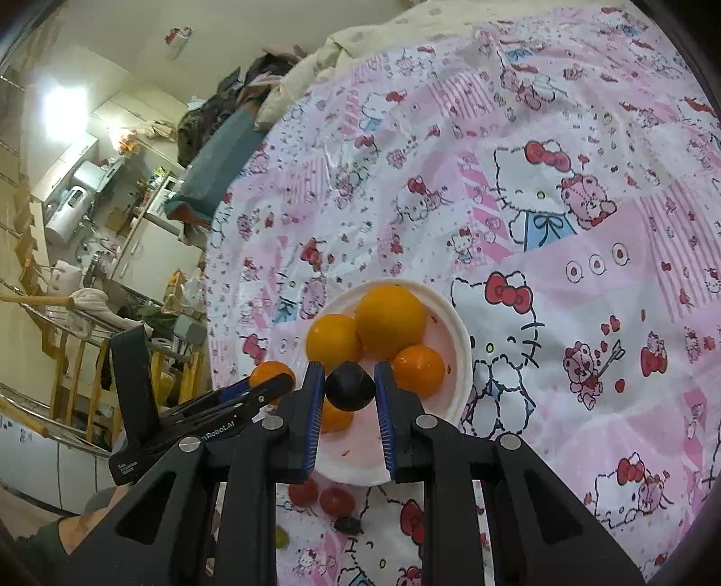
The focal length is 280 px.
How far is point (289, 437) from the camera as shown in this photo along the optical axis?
0.074 meters

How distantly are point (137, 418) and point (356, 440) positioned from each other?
0.620ft

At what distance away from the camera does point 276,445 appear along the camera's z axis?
2.80 inches

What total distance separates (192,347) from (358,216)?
1833 millimetres

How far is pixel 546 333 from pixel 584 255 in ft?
0.235

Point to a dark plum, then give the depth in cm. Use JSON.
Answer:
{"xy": [350, 386], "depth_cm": 11.2}

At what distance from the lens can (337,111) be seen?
46.8cm

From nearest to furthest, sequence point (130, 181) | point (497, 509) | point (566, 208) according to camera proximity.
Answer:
point (497, 509)
point (566, 208)
point (130, 181)

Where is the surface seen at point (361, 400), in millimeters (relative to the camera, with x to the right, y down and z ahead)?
(5, 43, 113)

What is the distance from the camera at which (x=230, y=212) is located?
495 millimetres

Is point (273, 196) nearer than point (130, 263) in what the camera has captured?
Yes

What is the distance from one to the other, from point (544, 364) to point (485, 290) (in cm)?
7.9

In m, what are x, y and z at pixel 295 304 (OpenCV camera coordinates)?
(-0.071, 0.005, 0.362)

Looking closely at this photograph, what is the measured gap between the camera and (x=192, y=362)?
4.628 feet

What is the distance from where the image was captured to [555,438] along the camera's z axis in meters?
0.135

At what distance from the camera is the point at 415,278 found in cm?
27.1

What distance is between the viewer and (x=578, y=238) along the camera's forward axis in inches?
6.42

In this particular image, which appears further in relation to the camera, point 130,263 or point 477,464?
point 130,263
